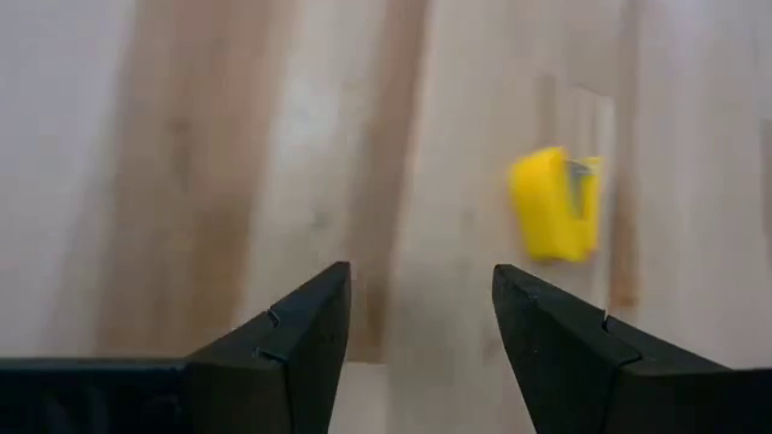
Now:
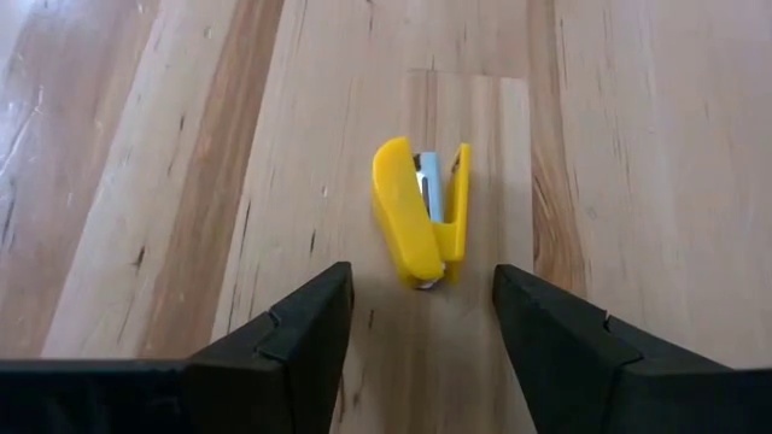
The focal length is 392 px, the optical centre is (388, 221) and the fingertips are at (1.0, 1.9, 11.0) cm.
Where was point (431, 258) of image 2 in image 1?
[574, 247]
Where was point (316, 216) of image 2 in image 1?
[469, 199]
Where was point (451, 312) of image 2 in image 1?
[571, 286]
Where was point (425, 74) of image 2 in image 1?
[548, 78]
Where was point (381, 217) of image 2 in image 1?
[523, 209]
